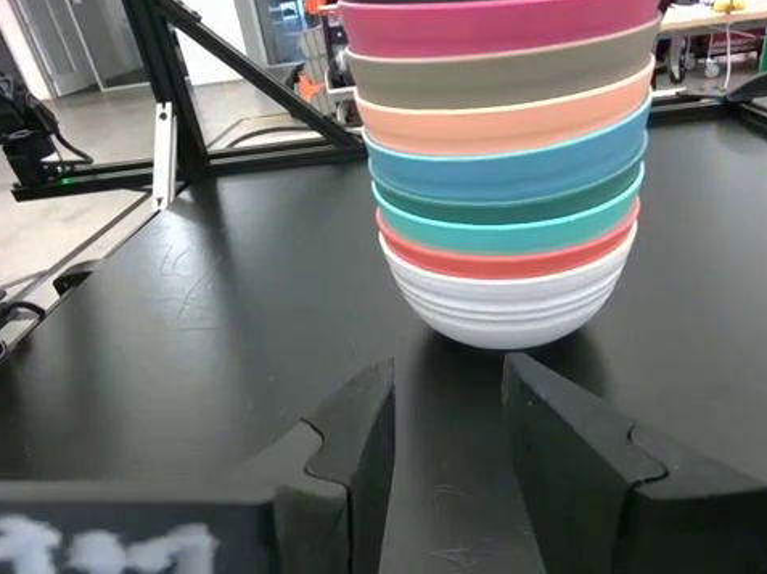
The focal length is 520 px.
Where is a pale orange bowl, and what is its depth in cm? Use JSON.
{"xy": [521, 126], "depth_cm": 22.1}
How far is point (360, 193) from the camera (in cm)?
63.0
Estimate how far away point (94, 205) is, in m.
3.881
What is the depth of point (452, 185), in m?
0.246
